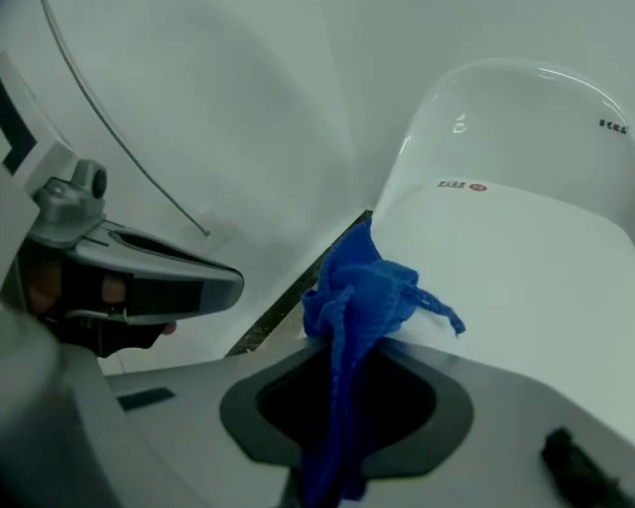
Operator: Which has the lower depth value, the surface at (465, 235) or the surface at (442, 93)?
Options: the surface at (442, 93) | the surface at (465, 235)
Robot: the surface at (465, 235)
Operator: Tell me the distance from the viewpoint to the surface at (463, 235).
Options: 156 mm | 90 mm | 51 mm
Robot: 156 mm
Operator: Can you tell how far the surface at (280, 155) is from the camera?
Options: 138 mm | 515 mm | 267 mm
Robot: 515 mm
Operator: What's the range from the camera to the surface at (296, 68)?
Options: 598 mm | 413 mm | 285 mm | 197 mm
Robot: 413 mm
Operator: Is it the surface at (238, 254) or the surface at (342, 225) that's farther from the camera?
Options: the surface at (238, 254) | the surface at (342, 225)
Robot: the surface at (342, 225)
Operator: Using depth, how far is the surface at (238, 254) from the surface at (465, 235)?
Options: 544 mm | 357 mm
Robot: 544 mm
